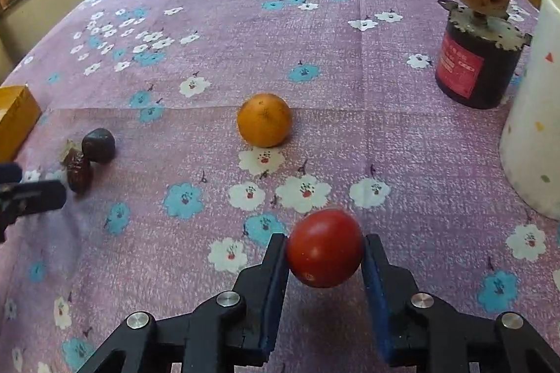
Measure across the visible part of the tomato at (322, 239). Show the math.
True size ≈ 2.9 cm
Edge pixels: (315, 212), (334, 286)
Size in pixels = sqrt((334 - 315)^2 + (286 - 212)^2) = 76 px
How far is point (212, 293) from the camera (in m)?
0.128
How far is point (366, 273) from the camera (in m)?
0.104
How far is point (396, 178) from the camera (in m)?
0.162
